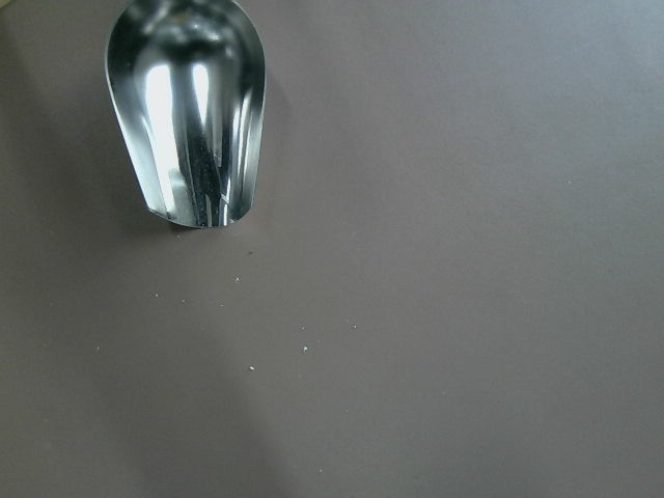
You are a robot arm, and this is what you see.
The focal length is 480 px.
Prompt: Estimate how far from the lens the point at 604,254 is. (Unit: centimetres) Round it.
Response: 34 centimetres

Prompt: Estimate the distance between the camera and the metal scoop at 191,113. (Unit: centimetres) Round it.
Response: 31 centimetres

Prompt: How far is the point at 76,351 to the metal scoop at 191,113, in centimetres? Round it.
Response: 18 centimetres

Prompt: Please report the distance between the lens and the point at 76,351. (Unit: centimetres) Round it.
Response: 33 centimetres

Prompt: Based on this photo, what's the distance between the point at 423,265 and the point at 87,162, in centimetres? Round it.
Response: 24 centimetres

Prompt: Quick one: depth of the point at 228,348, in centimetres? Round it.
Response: 33 centimetres

